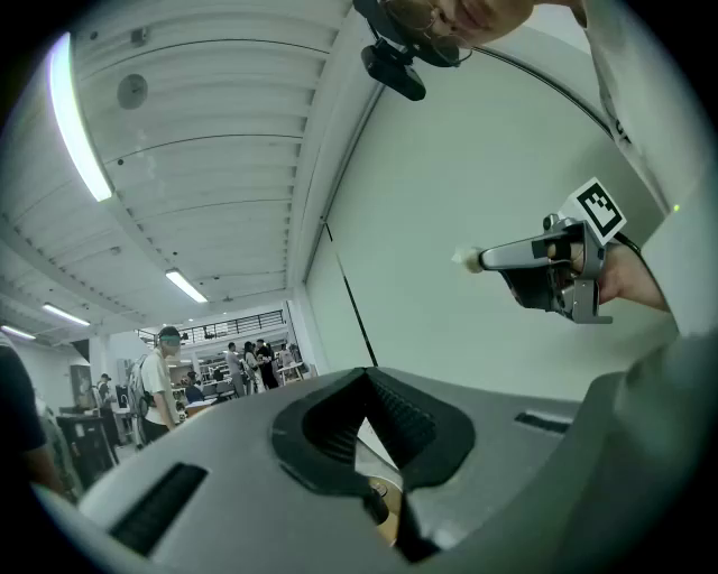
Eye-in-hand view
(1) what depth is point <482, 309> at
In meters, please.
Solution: 0.62
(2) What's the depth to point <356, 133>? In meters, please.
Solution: 1.03
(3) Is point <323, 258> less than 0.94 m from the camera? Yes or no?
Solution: No.
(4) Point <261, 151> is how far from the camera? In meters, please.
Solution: 1.11
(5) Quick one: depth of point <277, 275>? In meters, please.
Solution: 3.25
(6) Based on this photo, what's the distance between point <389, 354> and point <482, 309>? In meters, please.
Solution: 0.80
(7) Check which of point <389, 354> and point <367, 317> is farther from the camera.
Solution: point <367, 317>
